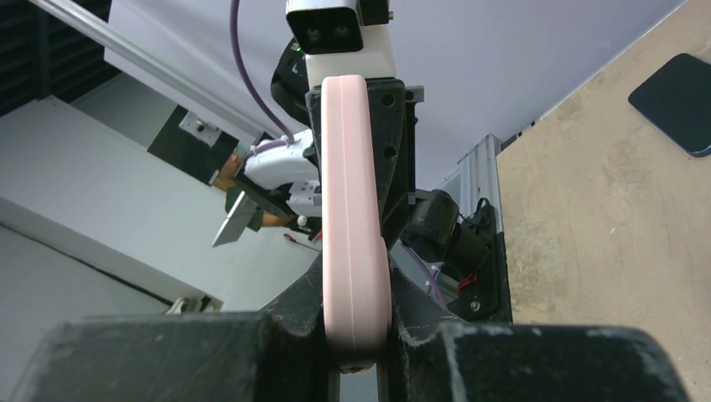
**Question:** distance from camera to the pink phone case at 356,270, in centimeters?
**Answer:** 7.4 centimeters

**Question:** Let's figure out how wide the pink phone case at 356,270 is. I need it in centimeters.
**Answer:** 1.2 centimeters

